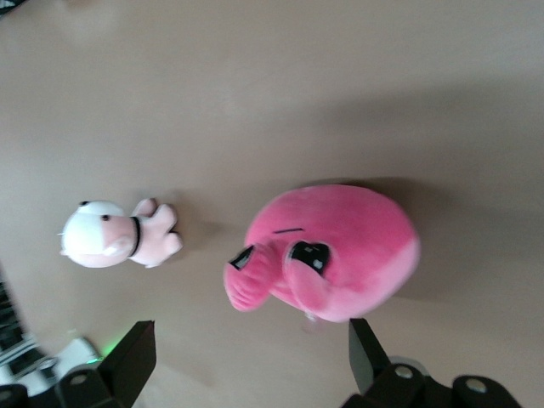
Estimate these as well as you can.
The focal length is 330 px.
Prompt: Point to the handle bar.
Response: No handle bar in view

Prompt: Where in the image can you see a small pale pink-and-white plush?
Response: (110, 234)

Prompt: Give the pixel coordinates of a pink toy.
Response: (340, 246)

